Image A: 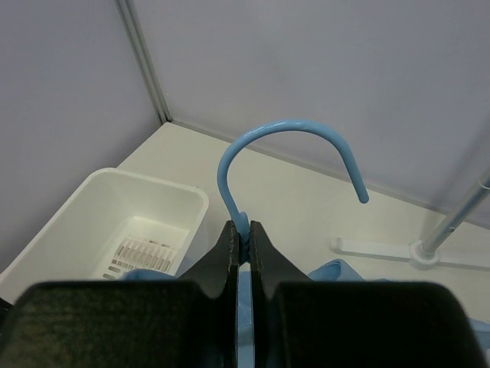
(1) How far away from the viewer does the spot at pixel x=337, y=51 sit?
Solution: About 573 millimetres
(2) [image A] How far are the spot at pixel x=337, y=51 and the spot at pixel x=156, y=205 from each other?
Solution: About 486 millimetres
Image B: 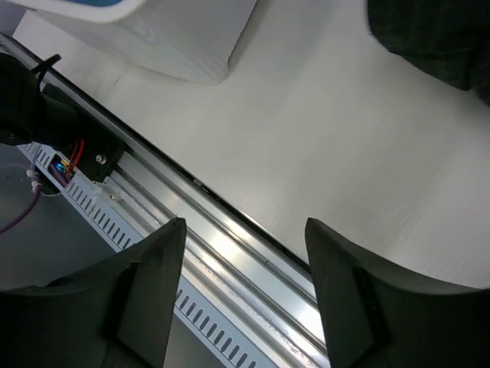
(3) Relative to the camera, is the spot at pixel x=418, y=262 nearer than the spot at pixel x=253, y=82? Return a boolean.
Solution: True
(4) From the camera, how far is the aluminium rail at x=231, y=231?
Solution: About 331 millimetres
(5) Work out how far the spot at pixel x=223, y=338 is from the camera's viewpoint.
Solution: About 316 millimetres
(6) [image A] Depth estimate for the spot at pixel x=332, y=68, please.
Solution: About 602 millimetres
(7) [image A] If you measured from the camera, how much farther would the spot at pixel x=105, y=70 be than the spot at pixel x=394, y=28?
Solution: About 276 millimetres
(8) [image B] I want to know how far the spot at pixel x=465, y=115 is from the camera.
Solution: About 268 millimetres
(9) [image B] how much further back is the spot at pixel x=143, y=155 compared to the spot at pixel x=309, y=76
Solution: About 65 millimetres
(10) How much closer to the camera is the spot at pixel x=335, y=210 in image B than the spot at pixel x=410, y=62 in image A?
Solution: 228 millimetres
